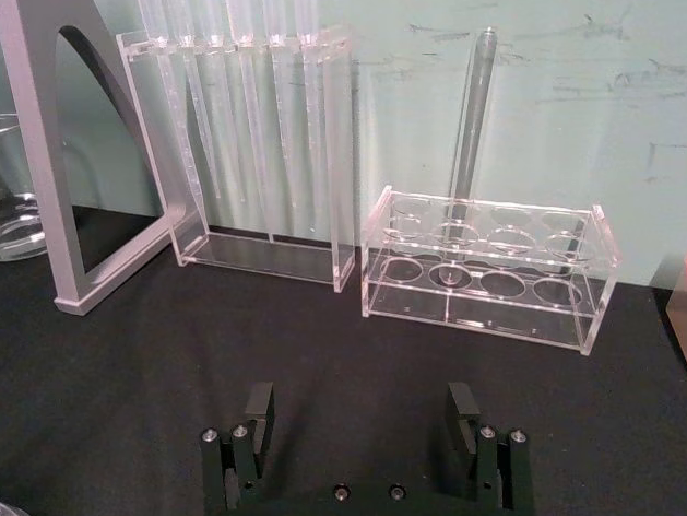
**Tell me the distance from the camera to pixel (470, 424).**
From where the picture was taken, pixel (470, 424) is about 14.7 centimeters away.

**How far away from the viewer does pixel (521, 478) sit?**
The distance from the camera to pixel (521, 478) is 12.3 centimeters.

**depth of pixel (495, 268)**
The scene depth at pixel (495, 268) is 34.8 centimeters.

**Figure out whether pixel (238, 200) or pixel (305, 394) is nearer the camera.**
Comparing pixel (305, 394) and pixel (238, 200), the smaller distance from the camera belongs to pixel (305, 394).

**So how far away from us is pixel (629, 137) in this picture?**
In camera coordinates, pixel (629, 137) has a depth of 29.0 centimeters.

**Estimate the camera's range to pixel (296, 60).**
Looking through the camera, pixel (296, 60) is about 32.2 centimeters away.

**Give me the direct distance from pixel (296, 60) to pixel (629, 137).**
Measured point to point, pixel (296, 60) and pixel (629, 137) are 24.0 centimeters apart.

